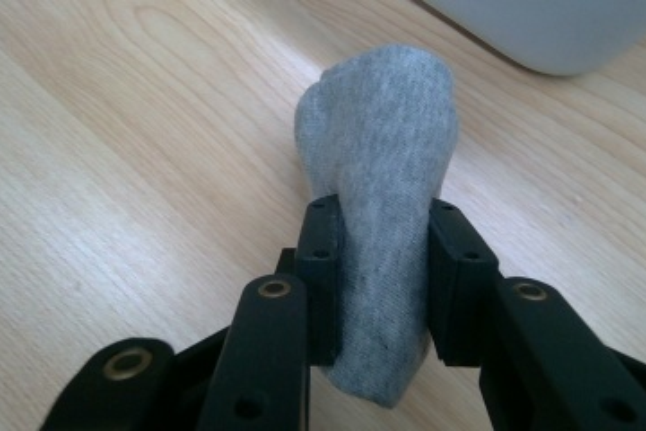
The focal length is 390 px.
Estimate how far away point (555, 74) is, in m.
0.147
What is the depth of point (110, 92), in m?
0.143
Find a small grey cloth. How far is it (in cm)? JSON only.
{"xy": [375, 115], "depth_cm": 9.1}
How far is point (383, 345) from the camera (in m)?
0.084
